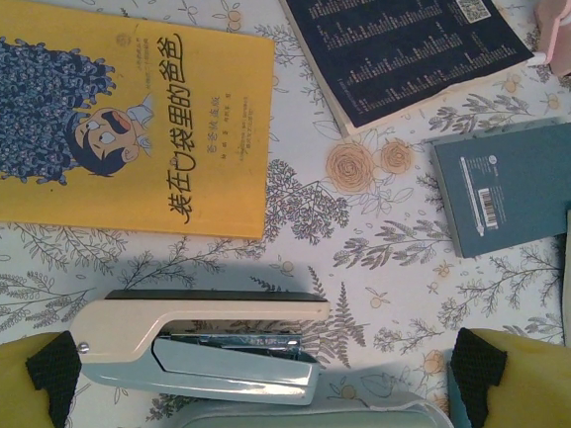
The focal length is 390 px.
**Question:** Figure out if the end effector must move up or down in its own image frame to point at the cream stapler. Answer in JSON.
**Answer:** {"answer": "down"}

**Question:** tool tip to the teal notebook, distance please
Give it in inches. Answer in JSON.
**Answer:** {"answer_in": 11.8}

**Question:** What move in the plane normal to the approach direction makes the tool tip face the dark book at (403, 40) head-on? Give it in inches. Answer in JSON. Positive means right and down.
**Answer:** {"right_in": 4.5, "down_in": -2.3}

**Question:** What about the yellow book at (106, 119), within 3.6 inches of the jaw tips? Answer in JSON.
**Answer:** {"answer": false}

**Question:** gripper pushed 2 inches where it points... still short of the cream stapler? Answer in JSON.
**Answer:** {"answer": true}

